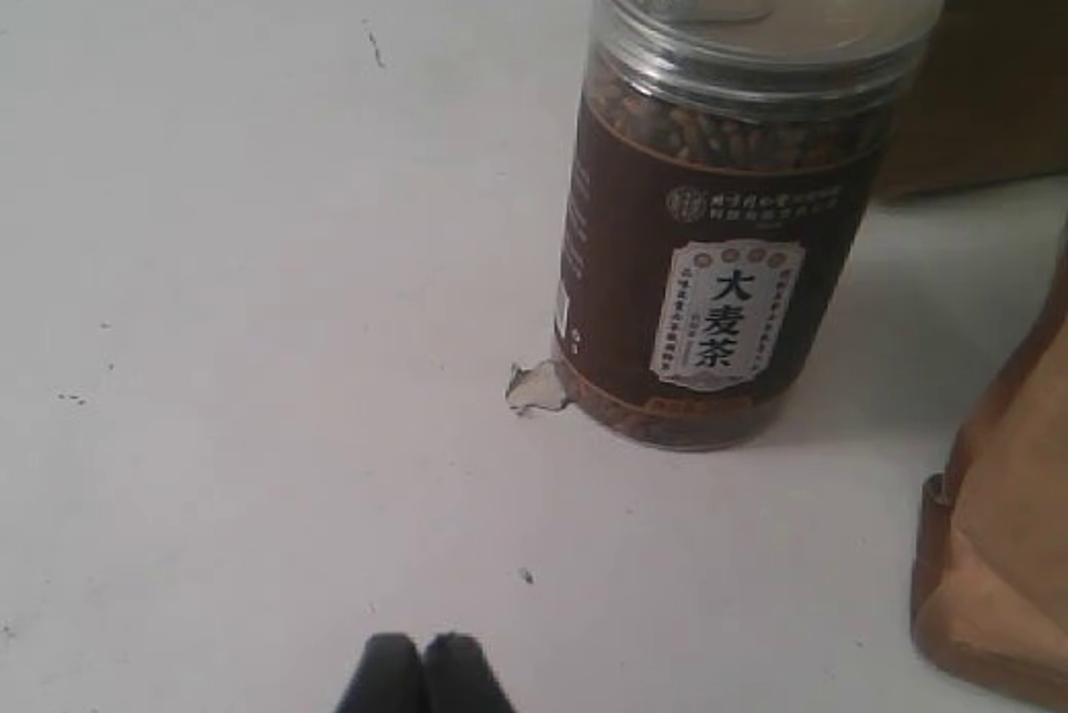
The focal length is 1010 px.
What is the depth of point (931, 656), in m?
0.246
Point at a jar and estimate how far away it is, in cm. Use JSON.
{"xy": [736, 109], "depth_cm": 21.1}
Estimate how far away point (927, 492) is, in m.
0.281
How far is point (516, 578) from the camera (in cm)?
26.5
